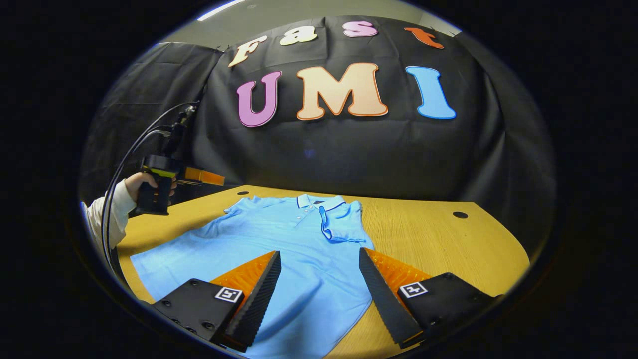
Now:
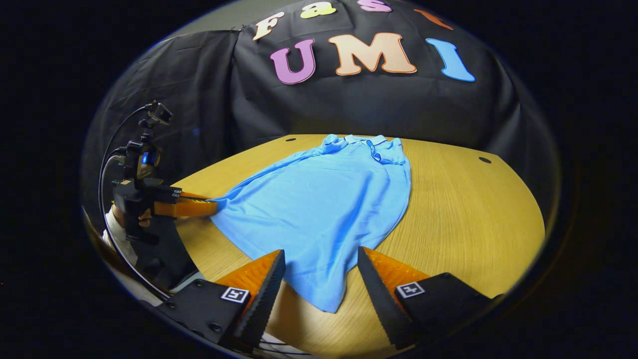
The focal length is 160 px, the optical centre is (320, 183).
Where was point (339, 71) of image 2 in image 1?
[300, 114]
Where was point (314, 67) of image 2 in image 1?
[275, 107]
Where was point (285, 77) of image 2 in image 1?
[246, 117]
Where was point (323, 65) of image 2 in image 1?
[285, 106]
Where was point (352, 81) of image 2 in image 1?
[313, 127]
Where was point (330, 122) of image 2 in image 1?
[286, 177]
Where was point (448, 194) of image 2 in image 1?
hidden
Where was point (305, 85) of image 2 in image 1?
[264, 129]
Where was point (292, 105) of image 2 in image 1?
[248, 151]
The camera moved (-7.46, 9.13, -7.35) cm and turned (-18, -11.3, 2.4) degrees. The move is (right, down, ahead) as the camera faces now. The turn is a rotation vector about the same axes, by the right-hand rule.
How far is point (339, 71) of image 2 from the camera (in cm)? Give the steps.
Same point in image 1: (300, 114)
Lens distortion: too large to triangulate
Depth ≈ 54.9 cm
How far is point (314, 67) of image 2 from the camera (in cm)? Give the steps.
Same point in image 1: (275, 107)
Lens distortion: too large to triangulate
Depth ≈ 56.9 cm
